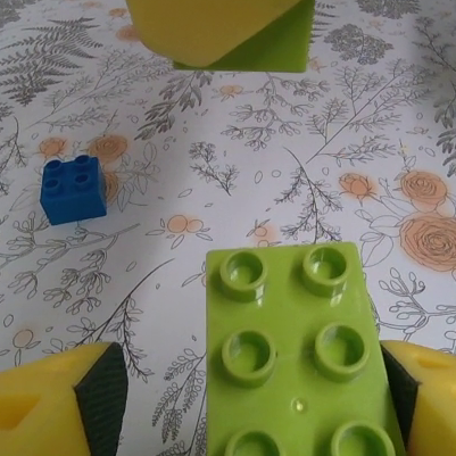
Would the blue brick at (72, 184) lead if the blue brick at (72, 184) and the green duplo block at (299, 400) got reeled in toward the camera together?
1: yes
2: no
=> 2
If someone denied that the green duplo block at (299, 400) is farther from the camera than the blue brick at (72, 184), would they be right or wrong?
1: right
2: wrong
=> 1
If a robot asked for the item further right, in the camera's view, chose wrongly, which did it take, the blue brick at (72, 184) or the green duplo block at (299, 400)?
1: the blue brick
2: the green duplo block
=> 1
Which side edge of the image, right or left, would the blue brick at (72, 184) reach first if pushed sideways along the shortest route out?
1: left
2: right
=> 1
